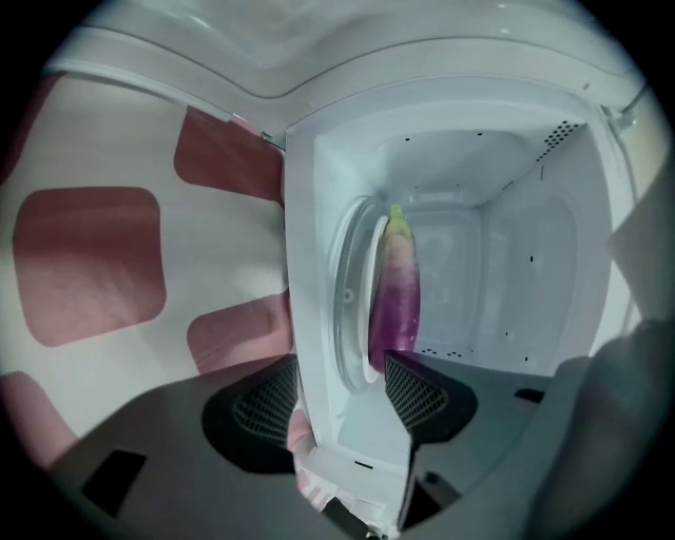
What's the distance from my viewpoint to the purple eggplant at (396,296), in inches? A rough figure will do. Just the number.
6
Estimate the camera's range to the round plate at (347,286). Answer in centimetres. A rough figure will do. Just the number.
13
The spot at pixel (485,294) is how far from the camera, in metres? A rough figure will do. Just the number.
0.22
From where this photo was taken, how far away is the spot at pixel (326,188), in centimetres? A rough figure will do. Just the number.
10
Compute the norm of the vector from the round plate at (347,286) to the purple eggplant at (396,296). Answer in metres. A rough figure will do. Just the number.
0.05
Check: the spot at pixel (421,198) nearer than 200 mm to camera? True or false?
False
